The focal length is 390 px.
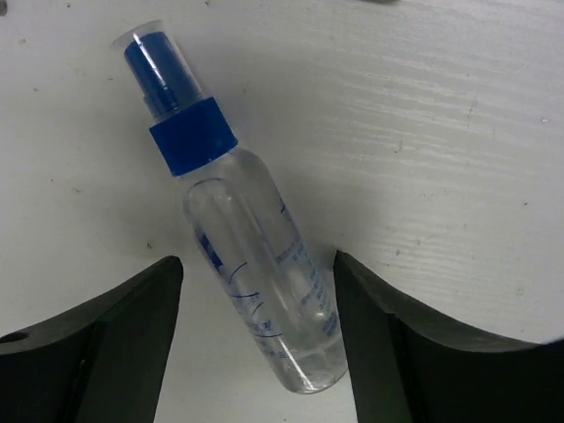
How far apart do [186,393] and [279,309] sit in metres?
0.09

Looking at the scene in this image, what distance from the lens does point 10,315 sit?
0.583ft

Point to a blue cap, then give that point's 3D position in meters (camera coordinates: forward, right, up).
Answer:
(193,138), at (0.110, -0.025, 0.021)

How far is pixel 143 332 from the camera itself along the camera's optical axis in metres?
0.10

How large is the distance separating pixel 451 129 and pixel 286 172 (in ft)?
0.18

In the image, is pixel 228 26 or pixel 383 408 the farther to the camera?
pixel 228 26

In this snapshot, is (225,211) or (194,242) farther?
(194,242)

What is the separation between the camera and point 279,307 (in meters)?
0.13

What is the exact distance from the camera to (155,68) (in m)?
0.11

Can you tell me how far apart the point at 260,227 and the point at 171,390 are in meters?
0.12

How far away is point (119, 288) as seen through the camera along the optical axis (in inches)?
4.17

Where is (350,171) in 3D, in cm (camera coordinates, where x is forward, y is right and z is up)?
(13.6, 2.4, 1.4)

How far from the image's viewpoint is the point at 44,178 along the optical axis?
0.15 meters

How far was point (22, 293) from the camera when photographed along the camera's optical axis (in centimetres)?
17.2

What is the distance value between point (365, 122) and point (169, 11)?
0.07 m

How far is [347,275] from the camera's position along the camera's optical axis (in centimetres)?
12.7

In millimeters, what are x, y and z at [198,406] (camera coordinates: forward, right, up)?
(192, -42, -97)
